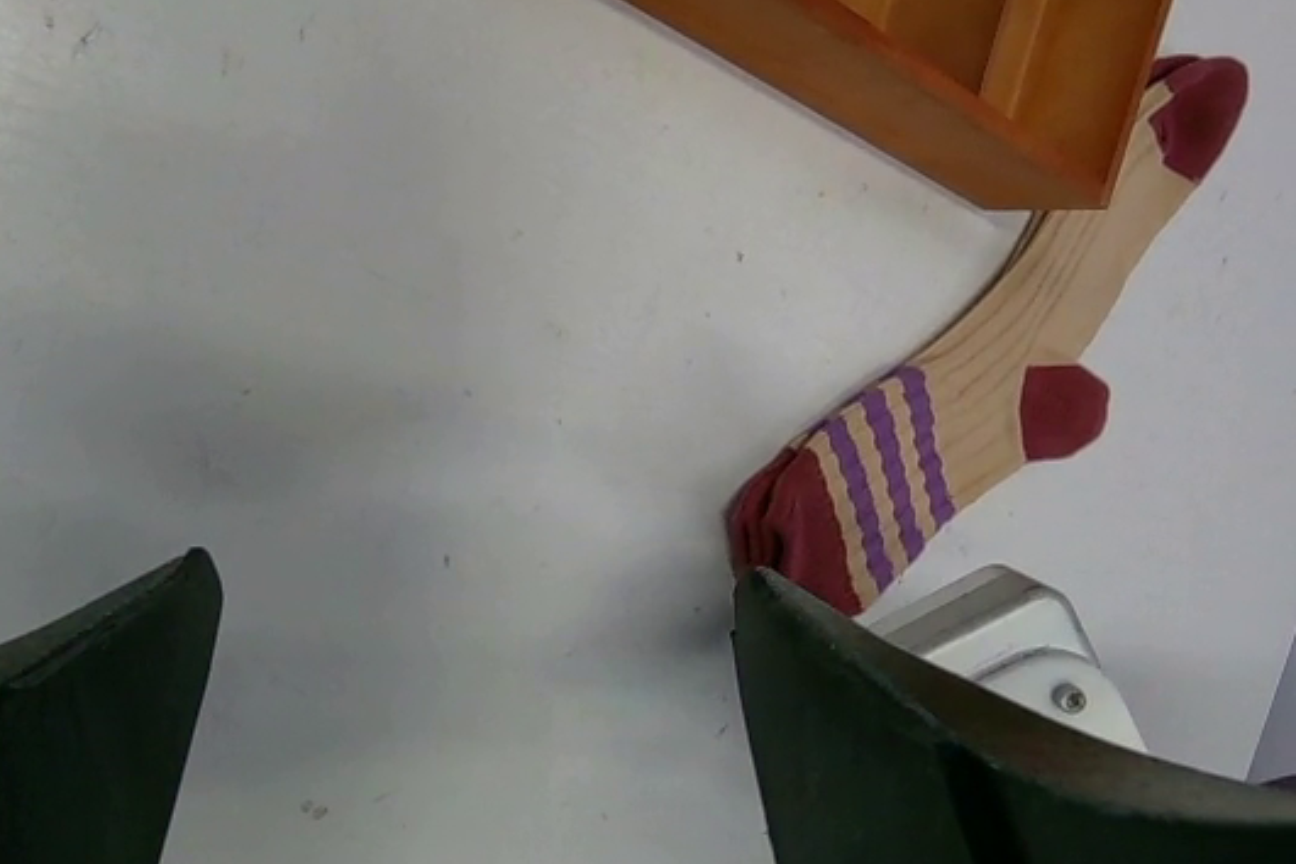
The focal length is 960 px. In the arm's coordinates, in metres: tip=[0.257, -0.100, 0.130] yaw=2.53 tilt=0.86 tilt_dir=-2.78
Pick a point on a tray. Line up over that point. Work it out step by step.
Tray: at (784, 25)
Where the gripper would land: (238, 454)
Offset right in the image ~ 0.151 m
Offset up in the image ~ 0.117 m
Image right, in the arm's axes = (cos(yaw), sin(yaw)) = (cos(2.53), sin(2.53)) = (-0.819, 0.574)
Image up, in the arm's axes = (-sin(yaw), cos(yaw)) = (-0.574, -0.819)
Move = offset right * image right + offset up * image up = 0.151 * (-0.819, 0.574) + 0.117 * (-0.574, -0.819) = (-0.191, -0.009) m
New position = tip + move = (0.257, -0.100) + (-0.191, -0.009) = (0.066, -0.109) m
Distance to move = sqrt((-0.191)**2 + (-0.009)**2) = 0.191 m
Lined up before moving (within 0.02 m)? 0.191 >= 0.02, so no
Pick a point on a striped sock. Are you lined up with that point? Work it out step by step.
Striped sock: at (955, 428)
Where the gripper would land: (238, 454)
Offset right in the image ~ 0.291 m
Offset up in the image ~ -0.014 m (measured in the arm's xy plane; from this camera angle, the point appears above the landing spot)
Image right, in the arm's axes = (cos(yaw), sin(yaw)) = (cos(2.53), sin(2.53)) = (-0.819, 0.574)
Image up, in the arm's axes = (-sin(yaw), cos(yaw)) = (-0.574, -0.819)
Move = offset right * image right + offset up * image up = 0.291 * (-0.819, 0.574) + (-0.014) * (-0.574, -0.819) = (-0.230, 0.178) m
New position = tip + move = (0.257, -0.100) + (-0.230, 0.178) = (0.027, 0.078) m
Distance to move = sqrt((-0.230)**2 + 0.178**2) = 0.291 m
Lined up (within 0.02 m)? 0.291 >= 0.02, so no
